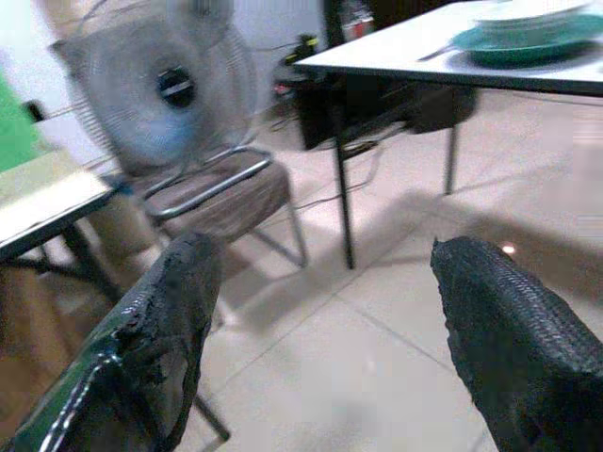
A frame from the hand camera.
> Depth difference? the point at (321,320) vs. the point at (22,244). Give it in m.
I'd say 0.624 meters.
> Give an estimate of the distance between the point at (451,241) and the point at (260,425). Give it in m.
Looks like 0.934 meters.
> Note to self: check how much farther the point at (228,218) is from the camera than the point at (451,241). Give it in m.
0.930 meters farther.
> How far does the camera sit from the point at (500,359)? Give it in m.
About 0.070 meters.
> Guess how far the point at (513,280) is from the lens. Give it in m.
0.072 meters or so.
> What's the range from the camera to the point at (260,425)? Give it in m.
About 0.889 meters from the camera.
